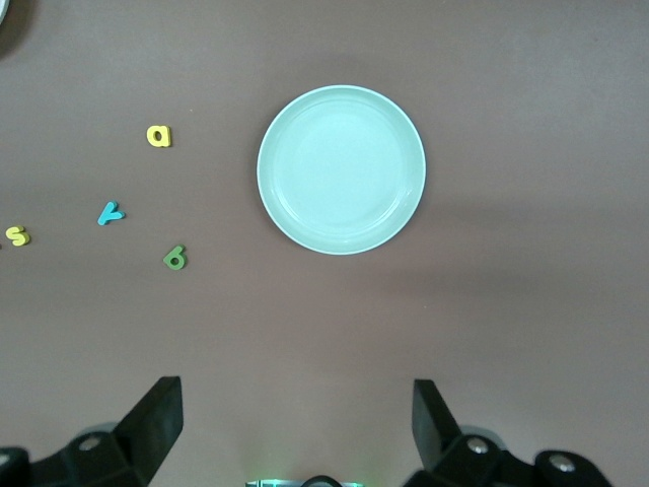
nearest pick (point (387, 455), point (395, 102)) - Point (395, 102)
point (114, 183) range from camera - 48.9 cm
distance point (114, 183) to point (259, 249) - 19.8 cm
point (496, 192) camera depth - 49.3 cm
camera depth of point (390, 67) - 44.8 cm
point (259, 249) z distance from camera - 51.6 cm
